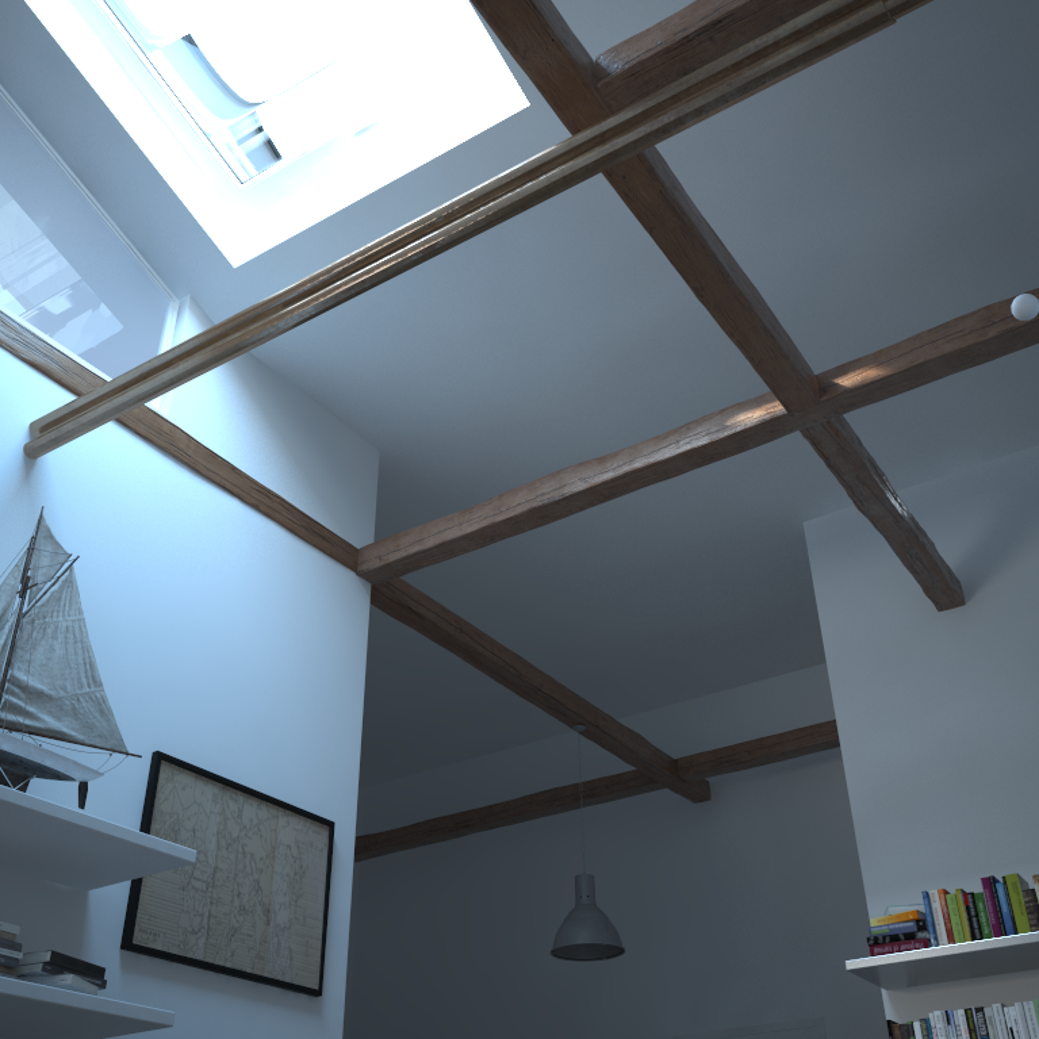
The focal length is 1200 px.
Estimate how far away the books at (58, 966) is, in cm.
321.8
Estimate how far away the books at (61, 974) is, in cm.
321.3
